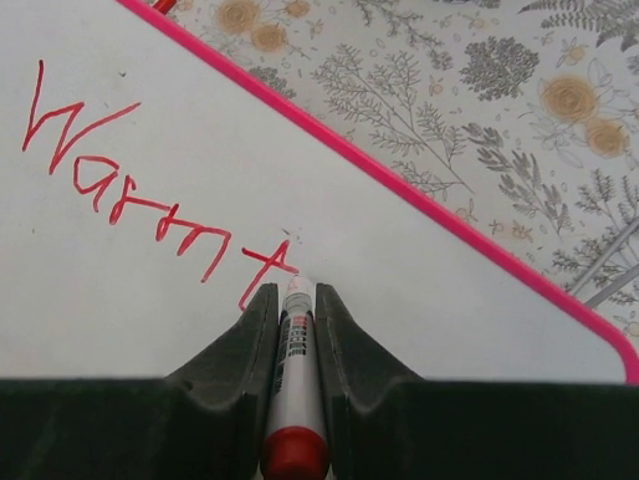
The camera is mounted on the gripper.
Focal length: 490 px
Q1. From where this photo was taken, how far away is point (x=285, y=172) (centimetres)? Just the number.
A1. 20.5

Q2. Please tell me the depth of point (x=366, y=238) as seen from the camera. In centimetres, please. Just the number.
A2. 20.1

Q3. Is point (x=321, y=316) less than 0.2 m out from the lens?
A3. Yes

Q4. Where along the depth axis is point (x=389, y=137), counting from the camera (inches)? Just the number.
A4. 15.2

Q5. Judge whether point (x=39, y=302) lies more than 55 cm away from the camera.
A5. No

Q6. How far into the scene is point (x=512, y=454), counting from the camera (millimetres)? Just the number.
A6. 32

